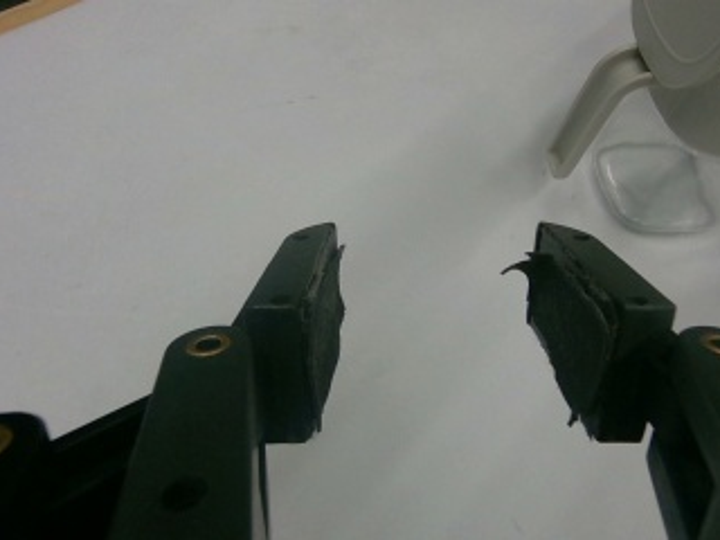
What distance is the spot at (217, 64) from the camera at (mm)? About 335 millimeters from the camera.
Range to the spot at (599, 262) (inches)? 3.4 inches or so.
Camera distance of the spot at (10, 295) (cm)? Somewhere near 24.8 centimeters.
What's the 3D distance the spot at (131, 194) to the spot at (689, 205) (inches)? 12.8 inches or so.
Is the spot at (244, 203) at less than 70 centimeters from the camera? yes
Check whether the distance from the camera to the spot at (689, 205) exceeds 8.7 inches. yes
